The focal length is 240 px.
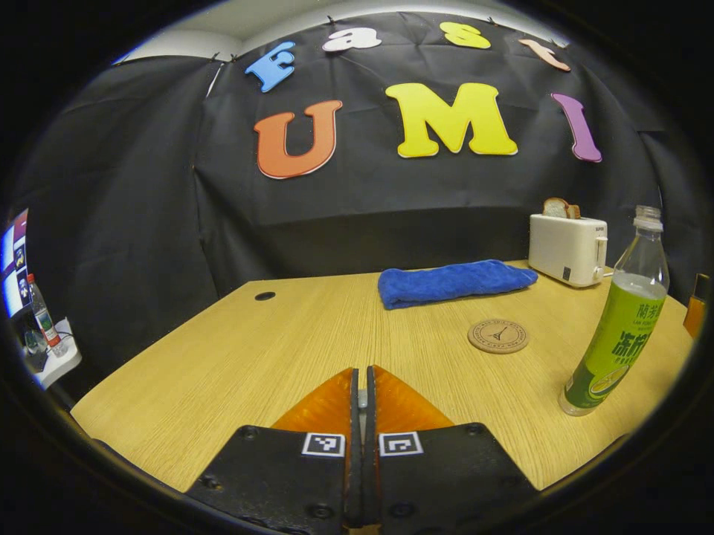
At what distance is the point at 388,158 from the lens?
1.907 feet

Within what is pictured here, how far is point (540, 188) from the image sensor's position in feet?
1.573

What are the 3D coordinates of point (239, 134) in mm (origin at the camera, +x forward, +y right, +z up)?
(666, -435, 560)

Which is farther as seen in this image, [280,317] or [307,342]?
[280,317]

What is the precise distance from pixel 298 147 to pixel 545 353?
2.667ft

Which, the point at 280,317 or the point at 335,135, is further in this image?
the point at 335,135

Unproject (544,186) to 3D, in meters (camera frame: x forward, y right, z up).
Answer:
(0.474, 0.520, 0.261)

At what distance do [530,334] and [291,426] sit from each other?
33.3cm

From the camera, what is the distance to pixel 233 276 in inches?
31.55

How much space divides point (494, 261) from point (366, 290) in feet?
1.085

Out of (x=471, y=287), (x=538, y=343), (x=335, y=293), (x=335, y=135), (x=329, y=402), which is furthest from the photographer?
(x=335, y=135)

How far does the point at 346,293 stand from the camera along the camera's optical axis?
54.3 centimetres

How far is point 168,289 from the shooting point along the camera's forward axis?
2.041ft

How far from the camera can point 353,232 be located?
0.649 meters

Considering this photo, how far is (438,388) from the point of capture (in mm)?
210

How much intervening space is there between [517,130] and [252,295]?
916 millimetres

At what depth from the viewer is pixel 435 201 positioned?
0.572 metres

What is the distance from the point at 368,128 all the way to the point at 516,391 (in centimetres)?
73.6

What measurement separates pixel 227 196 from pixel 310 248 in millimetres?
381

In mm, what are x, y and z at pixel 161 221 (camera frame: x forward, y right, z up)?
(593, -671, 185)

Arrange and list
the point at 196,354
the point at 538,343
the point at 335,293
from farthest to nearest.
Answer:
the point at 335,293
the point at 196,354
the point at 538,343

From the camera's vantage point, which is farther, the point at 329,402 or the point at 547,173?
the point at 547,173

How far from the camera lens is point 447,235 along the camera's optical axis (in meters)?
0.596
